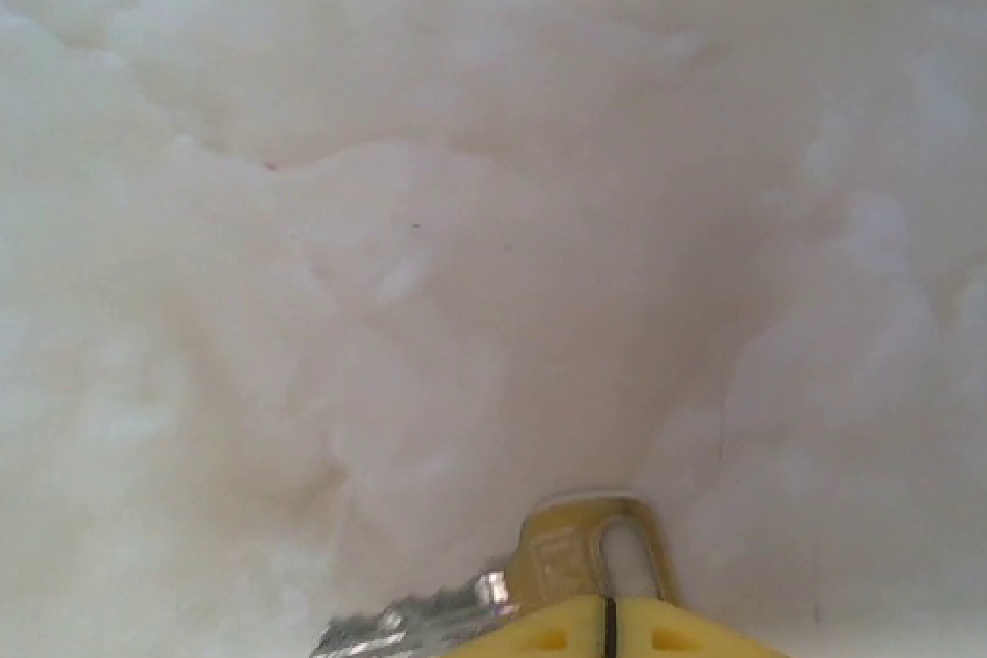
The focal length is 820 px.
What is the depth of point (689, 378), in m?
0.113
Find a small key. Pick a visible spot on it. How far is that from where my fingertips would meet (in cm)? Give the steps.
Where the fingertips would meet: at (613, 641), depth: about 9.3 cm
Small key: at (587, 542), depth: about 11.3 cm
Forward = object depth - fingertip depth = 11.3 - 9.3 = 2.0 cm
Right of the fingertips: about -0.3 cm
Down from the fingertips: about -0.6 cm
Straight-line distance = sqrt(forward^2 + right^2 + down^2) = sqrt(2.0^2 + (-0.3)^2 + (-0.6)^2) = 2.1 cm
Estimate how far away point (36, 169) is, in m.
0.115
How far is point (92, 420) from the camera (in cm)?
11.5
